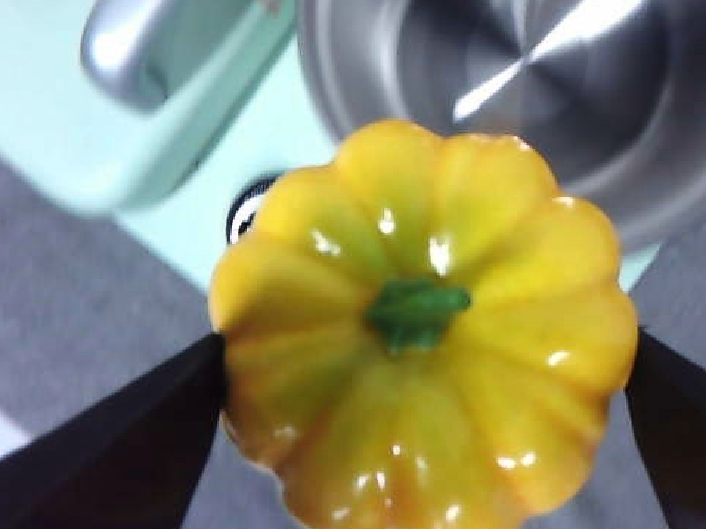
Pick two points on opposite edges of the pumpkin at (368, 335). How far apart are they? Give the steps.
Physical span ≈ 6.6 cm
Opposite edges: (223, 335), (635, 335)
Span in the image = 635 − 223 = 412 px
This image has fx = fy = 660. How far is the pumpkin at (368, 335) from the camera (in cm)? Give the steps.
Depth = focal length × physical span ÷ span in the image = 660 × 6.6 ÷ 412 = 10.6 cm
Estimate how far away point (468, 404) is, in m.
0.098
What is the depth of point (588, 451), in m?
0.099
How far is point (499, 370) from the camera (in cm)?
10.0
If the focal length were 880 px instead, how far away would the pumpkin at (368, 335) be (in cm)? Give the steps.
Depth = focal length × physical span ÷ span in the image = 880 × 6.6 ÷ 412 = 14.1 cm
